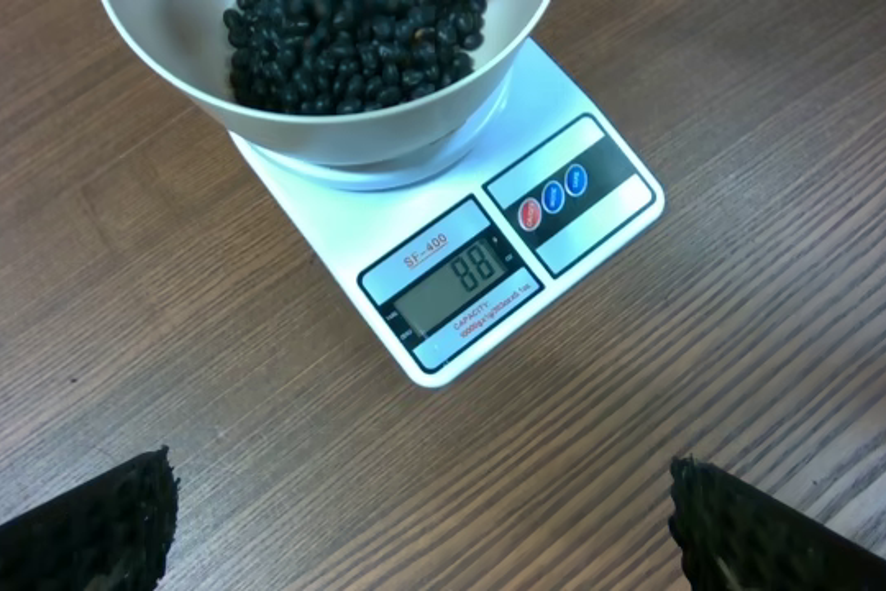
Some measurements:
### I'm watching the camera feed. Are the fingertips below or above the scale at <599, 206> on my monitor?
The fingertips appear below the scale at <599, 206> in the image.

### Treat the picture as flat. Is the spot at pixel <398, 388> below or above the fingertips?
In the picture, the spot at pixel <398, 388> is above the fingertips.

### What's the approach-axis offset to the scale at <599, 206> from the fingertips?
Roughly 176 mm ahead of the tips.

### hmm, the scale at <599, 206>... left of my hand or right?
My answer: right.

